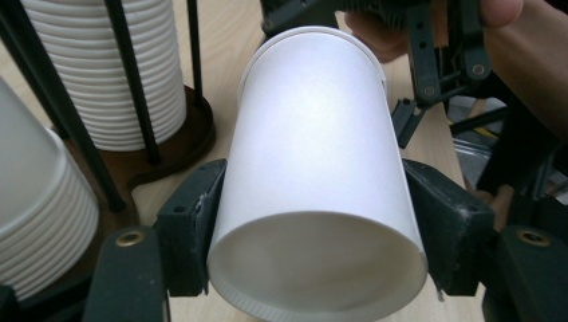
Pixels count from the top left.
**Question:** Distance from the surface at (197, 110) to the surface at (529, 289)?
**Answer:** 0.218 m

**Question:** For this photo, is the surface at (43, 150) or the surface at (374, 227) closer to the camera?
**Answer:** the surface at (374, 227)

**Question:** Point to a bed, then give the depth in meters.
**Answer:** This image doesn't seem to have a bed in it.

